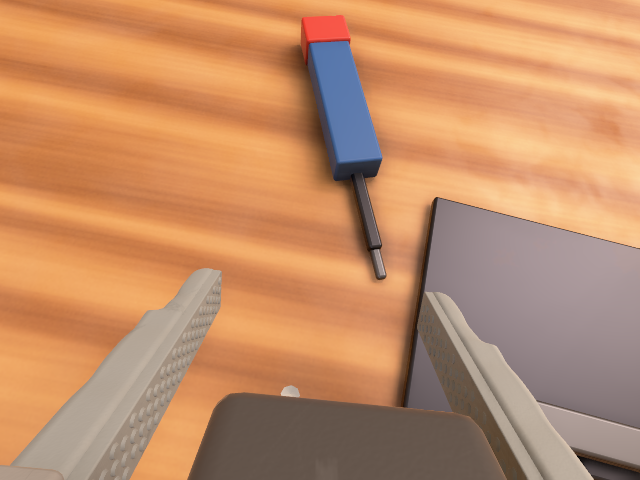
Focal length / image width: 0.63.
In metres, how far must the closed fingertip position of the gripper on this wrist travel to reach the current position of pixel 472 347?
0.063

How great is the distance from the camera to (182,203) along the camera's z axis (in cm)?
23.9

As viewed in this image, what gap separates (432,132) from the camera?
0.909 feet

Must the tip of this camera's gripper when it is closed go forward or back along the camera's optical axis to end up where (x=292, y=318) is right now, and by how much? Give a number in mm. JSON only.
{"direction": "forward", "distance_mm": 48}

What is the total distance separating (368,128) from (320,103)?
0.038 meters

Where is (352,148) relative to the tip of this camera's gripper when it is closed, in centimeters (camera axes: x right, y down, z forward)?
(1.9, -7.8, 7.4)

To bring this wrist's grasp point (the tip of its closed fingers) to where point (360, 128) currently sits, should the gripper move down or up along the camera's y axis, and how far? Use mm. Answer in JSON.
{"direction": "up", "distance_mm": 91}

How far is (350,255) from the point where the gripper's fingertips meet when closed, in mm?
70

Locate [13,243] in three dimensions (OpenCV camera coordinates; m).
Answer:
(-0.165, 0.002, 0.221)

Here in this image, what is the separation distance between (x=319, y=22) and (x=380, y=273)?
182 mm

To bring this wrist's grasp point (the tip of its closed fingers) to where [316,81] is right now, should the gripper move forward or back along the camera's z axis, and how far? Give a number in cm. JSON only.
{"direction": "forward", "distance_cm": 10.0}

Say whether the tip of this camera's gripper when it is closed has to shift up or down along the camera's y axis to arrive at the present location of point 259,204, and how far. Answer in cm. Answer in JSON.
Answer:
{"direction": "up", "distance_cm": 4.5}

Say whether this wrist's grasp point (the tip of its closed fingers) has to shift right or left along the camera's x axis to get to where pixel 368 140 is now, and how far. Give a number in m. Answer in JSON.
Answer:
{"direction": "right", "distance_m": 0.028}

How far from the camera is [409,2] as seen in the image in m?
0.336

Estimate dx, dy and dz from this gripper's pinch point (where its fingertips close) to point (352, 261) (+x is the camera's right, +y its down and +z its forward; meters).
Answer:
(0.018, -0.012, 0.064)

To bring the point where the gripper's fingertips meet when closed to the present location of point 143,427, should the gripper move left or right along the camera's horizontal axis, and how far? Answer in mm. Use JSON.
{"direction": "left", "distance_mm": 41}

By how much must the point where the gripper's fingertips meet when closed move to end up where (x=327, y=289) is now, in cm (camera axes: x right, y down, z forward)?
(0.4, 0.3, 5.6)

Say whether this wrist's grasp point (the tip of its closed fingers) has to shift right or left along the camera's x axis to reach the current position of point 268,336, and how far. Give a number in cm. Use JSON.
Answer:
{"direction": "left", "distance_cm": 2.7}

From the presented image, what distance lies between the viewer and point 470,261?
0.228m

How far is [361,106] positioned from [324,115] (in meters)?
0.024
